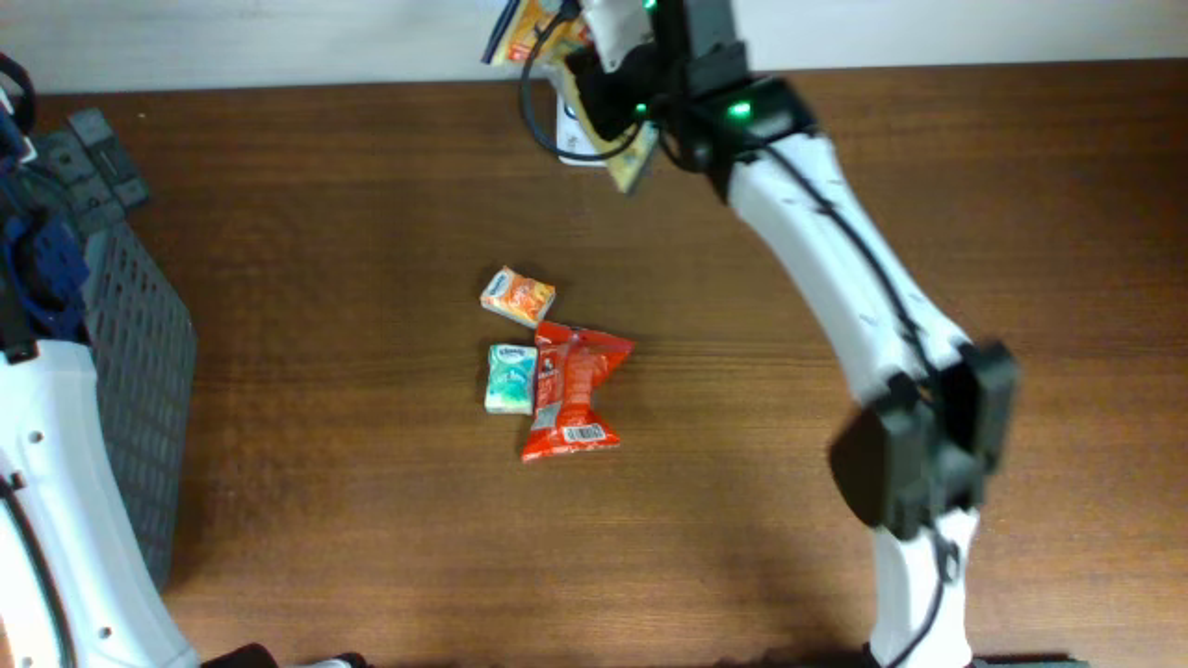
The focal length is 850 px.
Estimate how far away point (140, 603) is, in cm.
39.7
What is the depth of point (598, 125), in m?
0.71
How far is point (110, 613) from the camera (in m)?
0.38
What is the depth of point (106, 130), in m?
0.56
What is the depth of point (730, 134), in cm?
56.2
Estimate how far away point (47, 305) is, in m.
0.40
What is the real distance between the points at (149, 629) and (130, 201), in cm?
31.5
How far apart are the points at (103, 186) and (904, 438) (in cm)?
52.5
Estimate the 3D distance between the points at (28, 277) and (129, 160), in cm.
20.9
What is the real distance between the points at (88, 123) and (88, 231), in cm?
7.1
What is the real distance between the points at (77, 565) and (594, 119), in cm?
49.4
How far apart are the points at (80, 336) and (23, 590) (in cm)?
12.2
